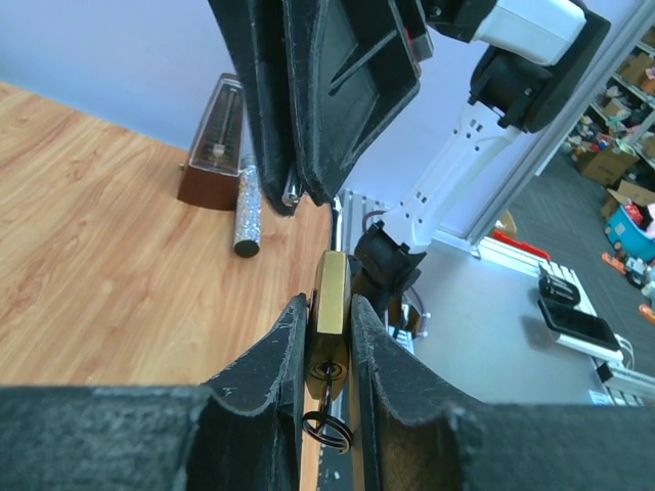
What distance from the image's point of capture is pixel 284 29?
0.154 metres

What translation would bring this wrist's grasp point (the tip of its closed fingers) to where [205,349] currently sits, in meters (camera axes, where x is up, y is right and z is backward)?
(-0.106, -0.147, -0.383)

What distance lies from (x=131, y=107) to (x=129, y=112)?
1.1 centimetres

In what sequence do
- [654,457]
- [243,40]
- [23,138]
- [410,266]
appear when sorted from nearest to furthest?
[654,457]
[243,40]
[410,266]
[23,138]

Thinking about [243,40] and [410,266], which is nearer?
[243,40]

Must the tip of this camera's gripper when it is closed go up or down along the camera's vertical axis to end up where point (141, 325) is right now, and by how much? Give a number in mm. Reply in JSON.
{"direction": "down", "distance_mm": 76}

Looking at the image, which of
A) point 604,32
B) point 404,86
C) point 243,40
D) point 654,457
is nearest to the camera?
point 654,457

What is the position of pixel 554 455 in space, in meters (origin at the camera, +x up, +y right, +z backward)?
(-0.015, 0.016, -0.031)

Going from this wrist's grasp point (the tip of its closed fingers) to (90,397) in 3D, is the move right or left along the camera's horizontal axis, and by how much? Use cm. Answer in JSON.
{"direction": "left", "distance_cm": 1.9}

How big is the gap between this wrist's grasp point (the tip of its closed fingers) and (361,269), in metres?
0.485

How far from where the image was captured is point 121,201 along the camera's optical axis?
26.04 inches

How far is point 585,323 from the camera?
0.828m

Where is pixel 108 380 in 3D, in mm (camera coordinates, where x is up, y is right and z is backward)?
(-141, -229, -463)

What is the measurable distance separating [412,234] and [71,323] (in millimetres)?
415

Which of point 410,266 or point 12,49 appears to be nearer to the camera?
point 410,266

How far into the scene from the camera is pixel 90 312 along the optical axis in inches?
20.13

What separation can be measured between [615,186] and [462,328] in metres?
4.551

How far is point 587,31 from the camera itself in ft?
1.378

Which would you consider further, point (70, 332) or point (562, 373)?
point (562, 373)

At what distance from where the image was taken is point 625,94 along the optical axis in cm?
461.0

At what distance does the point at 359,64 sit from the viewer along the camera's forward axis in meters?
0.159

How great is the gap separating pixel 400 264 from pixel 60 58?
28.20 inches

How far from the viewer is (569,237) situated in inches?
126.88

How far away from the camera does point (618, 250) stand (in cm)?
334.6

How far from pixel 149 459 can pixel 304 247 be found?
709mm

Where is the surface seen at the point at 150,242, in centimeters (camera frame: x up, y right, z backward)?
(0.3, -24.8, -62.4)

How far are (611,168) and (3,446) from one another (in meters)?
5.168
